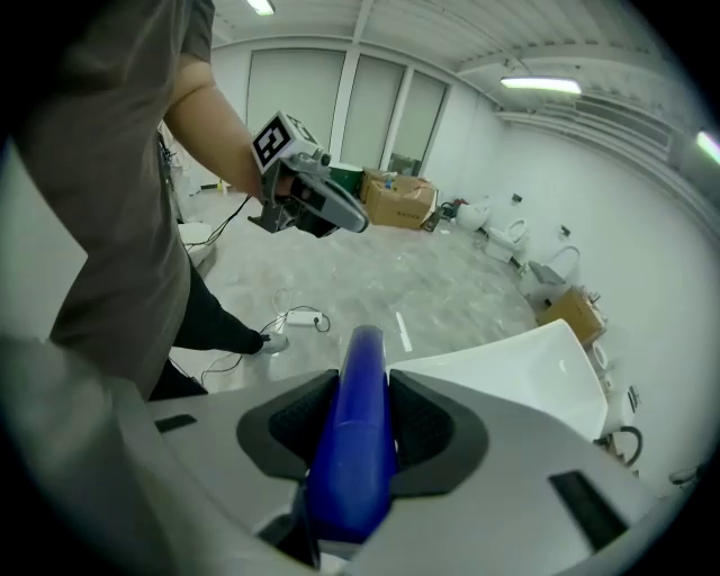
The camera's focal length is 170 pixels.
**Depth of pixel (x=237, y=363) from the viewer?**
Around 0.77 meters

**What's the camera's distance to pixel (x=485, y=200)?**
Around 2.74 meters

**How far back from the lens is pixel (x=413, y=160)?**
Around 2.83 meters

**From pixel (x=485, y=200), how far is pixel (x=388, y=259)?**
Around 2.79 meters

**So how far away from us is pixel (x=514, y=284) in this picture?**
Around 2.06 meters

**How far is pixel (x=329, y=231) from where the picture was taken?**
Around 0.25 meters

**distance from camera to pixel (x=404, y=226)?**
Around 2.28 meters

